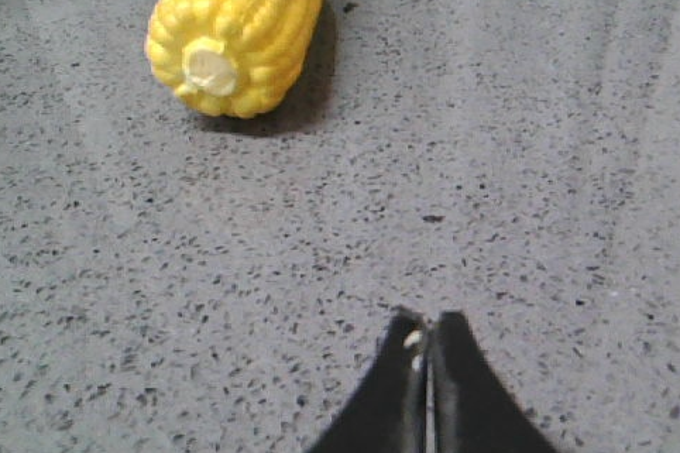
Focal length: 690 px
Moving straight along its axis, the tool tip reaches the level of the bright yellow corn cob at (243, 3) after 13 cm.
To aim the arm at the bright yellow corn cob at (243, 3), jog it 6 cm to the left and 4 cm up.
